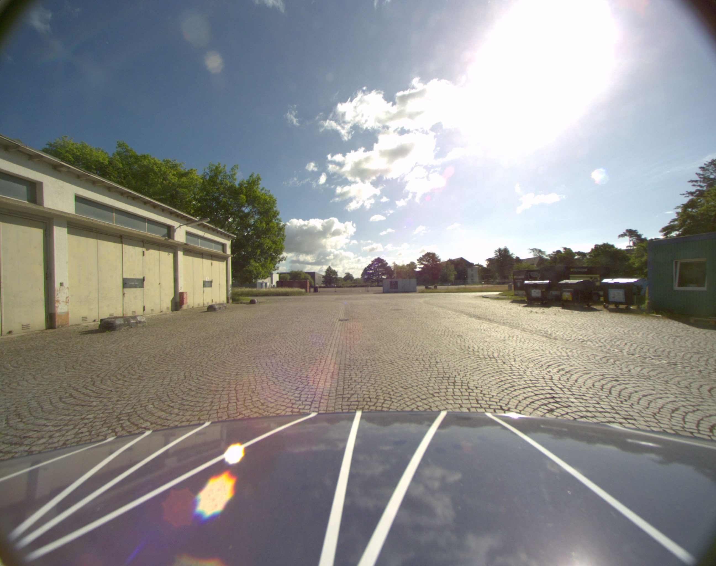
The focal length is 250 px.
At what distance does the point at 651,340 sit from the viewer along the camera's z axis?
6939mm

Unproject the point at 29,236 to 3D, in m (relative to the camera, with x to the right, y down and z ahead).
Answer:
(-10.30, -1.54, 7.85)

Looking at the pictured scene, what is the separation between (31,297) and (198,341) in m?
5.65

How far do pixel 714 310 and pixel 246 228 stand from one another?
28.1 m

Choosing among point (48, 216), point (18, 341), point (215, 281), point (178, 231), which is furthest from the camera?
point (215, 281)

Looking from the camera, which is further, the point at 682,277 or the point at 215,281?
the point at 215,281

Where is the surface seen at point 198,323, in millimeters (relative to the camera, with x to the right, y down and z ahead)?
(-6897, 1598, 10780)

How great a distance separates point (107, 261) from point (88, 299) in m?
1.68

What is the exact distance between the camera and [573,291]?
43.5ft

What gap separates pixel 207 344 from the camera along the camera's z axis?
7.10m

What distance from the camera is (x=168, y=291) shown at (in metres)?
13.8

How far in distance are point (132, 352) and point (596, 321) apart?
15641 mm

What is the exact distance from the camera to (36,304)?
802 centimetres

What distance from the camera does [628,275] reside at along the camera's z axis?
203ft

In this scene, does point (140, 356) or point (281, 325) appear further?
point (281, 325)

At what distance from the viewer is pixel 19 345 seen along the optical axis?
6862 millimetres

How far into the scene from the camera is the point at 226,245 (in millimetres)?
20057

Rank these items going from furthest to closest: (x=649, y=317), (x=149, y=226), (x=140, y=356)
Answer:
(x=149, y=226)
(x=649, y=317)
(x=140, y=356)

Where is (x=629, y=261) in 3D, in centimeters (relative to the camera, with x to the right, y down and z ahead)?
(6832, -623, 6356)

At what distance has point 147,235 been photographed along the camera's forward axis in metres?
12.5

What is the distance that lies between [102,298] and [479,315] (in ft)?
55.2

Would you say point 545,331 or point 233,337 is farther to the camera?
point 545,331

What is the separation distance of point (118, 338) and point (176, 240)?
8339 mm
